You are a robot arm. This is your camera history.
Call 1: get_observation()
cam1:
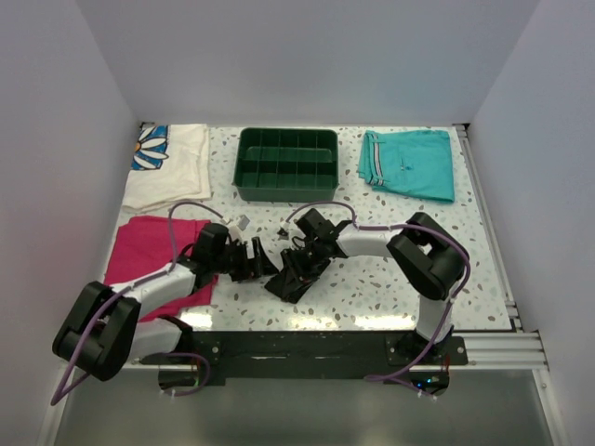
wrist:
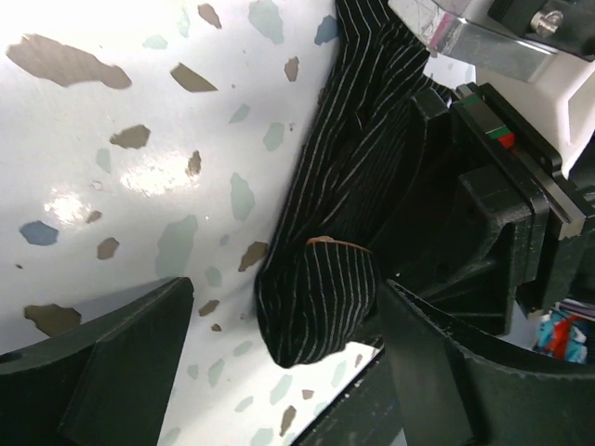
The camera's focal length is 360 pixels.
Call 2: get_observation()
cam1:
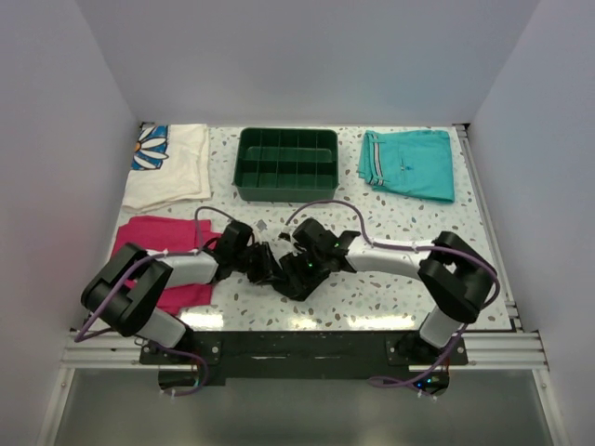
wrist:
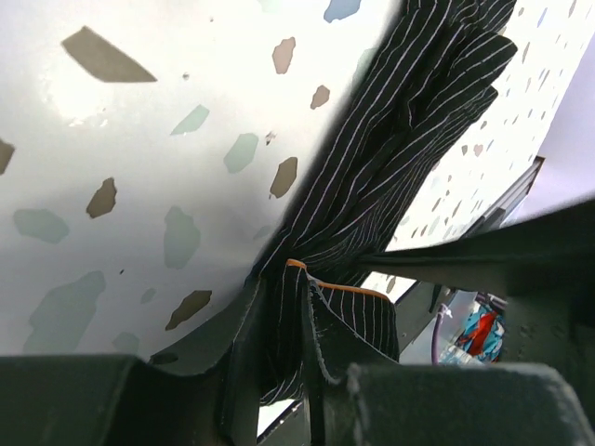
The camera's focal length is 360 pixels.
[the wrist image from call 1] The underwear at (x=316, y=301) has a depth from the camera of 16.1 centimeters.
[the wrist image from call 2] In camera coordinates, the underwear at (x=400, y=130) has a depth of 15.4 centimeters.
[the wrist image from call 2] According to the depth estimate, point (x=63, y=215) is 8.1 centimeters from the camera.
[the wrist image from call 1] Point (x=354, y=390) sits 27.5 centimeters from the camera.
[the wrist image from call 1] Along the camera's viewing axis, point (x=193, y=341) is 16.2 centimeters out.
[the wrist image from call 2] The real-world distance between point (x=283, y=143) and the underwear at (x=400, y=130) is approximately 5.8 centimeters.
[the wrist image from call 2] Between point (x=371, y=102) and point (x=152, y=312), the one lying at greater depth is point (x=371, y=102).
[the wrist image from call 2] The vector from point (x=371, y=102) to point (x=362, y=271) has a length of 8.8 centimeters.
